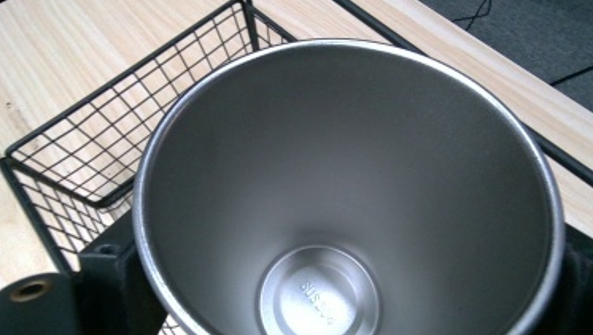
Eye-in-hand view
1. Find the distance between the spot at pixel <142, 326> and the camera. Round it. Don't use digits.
seven centimetres
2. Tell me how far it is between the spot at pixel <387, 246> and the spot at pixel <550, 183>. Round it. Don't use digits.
six centimetres
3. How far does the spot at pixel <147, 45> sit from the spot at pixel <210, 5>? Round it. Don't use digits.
seven centimetres
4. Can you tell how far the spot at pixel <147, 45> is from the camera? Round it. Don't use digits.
twenty-nine centimetres
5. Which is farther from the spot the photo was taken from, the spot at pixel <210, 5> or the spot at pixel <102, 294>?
the spot at pixel <210, 5>
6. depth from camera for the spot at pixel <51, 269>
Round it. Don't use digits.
twenty-one centimetres
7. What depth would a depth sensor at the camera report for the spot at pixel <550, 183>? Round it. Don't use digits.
seven centimetres
